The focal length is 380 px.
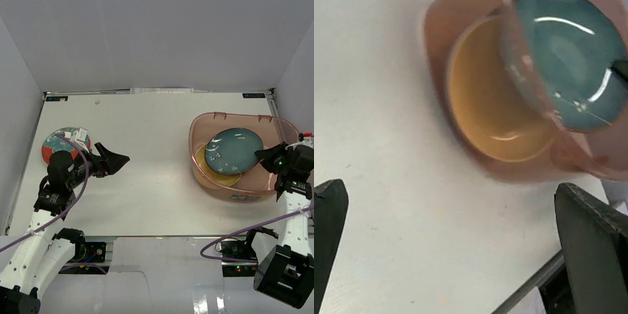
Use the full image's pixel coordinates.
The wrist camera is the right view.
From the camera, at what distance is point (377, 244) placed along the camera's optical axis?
0.384 m

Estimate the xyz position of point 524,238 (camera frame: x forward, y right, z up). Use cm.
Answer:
(56.2, 7.7, -11.8)

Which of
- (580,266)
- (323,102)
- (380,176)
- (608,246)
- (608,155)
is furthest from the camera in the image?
(608,155)

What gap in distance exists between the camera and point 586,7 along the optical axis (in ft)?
1.733

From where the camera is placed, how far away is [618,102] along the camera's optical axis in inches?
20.75

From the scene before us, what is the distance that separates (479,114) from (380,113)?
13.3cm

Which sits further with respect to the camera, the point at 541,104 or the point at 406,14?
the point at 406,14

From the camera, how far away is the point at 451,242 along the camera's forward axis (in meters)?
0.457

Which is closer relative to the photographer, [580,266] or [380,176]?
[580,266]

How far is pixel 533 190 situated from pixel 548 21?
0.257m

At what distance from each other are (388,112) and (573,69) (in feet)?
0.815

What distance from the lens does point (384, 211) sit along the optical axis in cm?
39.9

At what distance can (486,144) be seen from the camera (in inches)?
19.86

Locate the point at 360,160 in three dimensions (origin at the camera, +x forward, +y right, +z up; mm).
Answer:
(393, -114, -3)

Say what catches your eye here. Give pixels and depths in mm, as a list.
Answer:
- teal plate (563, 56): 502 mm

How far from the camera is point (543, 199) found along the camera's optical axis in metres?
0.626

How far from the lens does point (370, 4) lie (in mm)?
455

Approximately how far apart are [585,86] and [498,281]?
0.917ft
